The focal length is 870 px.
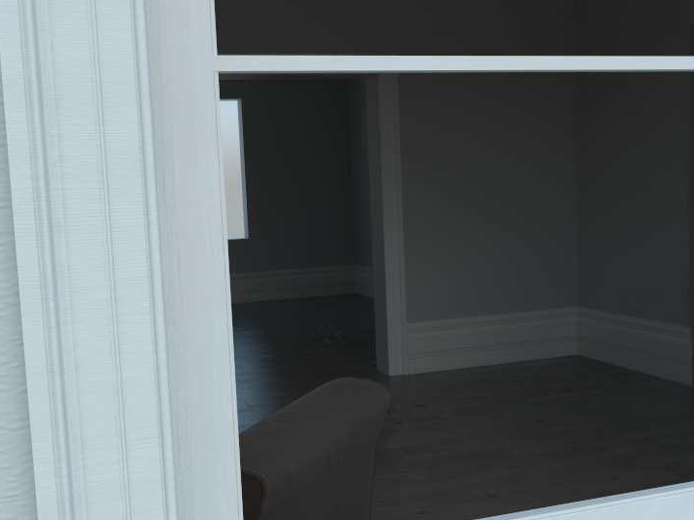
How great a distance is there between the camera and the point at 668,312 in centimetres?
565

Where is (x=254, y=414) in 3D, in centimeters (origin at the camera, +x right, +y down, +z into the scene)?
(-55, 92, 512)

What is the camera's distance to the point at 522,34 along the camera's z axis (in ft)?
20.5

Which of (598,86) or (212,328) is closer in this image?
(212,328)

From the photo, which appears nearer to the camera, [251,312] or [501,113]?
[501,113]

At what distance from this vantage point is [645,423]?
4636 millimetres

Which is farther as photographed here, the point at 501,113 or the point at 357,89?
the point at 357,89

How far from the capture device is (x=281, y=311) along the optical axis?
9479 mm

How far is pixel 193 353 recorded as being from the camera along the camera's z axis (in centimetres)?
99

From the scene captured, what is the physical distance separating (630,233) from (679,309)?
0.66 m

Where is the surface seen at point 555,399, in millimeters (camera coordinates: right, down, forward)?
(1246, 835, 5219)

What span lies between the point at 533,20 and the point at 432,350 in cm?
245

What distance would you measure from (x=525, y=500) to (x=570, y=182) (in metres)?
3.39

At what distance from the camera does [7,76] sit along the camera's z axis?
0.74 meters

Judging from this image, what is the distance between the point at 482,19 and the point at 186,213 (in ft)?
18.1

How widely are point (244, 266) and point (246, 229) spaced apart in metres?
0.46

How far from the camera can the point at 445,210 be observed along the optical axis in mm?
6124

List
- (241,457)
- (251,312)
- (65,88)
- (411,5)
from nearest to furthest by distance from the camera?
(65,88)
(241,457)
(411,5)
(251,312)

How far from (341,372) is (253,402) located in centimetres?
98

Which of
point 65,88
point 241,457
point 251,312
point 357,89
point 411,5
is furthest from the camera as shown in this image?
point 357,89

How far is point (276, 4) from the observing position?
18.4ft

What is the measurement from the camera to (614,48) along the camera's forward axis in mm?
5986

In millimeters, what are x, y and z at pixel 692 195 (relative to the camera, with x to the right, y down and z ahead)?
(2077, -386, 5327)
